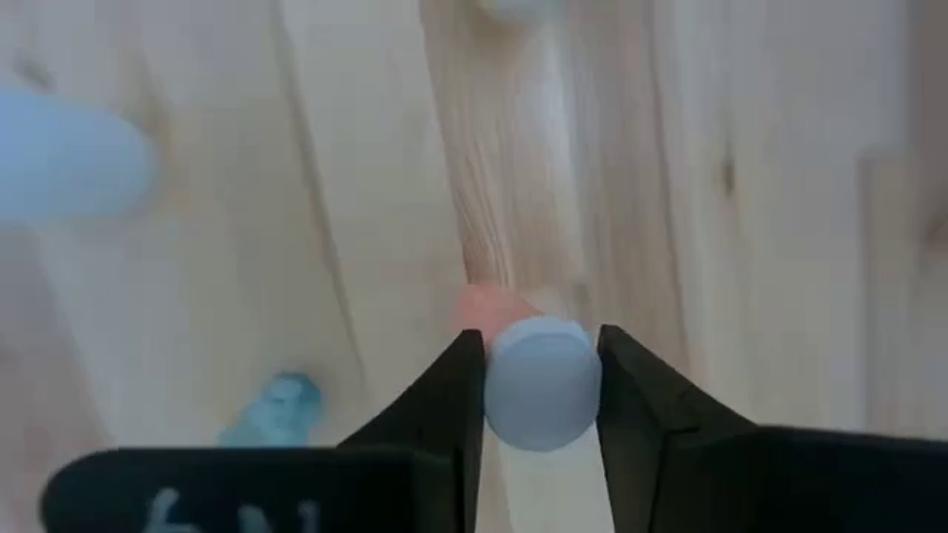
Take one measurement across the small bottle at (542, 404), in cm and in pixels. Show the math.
Real span: about 2.7 cm
Edges: (542, 317), (542, 452)
Apparent span = 452 - 317 = 135 px
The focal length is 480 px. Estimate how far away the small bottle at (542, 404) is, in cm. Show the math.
Depth = focal length * real span / apparent span = 480 * 2.7 / 135 = 9.6 cm
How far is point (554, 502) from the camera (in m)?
0.197
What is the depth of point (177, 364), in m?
0.174
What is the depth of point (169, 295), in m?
0.170
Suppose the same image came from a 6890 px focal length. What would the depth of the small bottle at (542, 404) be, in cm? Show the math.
Depth = focal length * real span / apparent span = 6890 * 2.7 / 135 = 137.8 cm
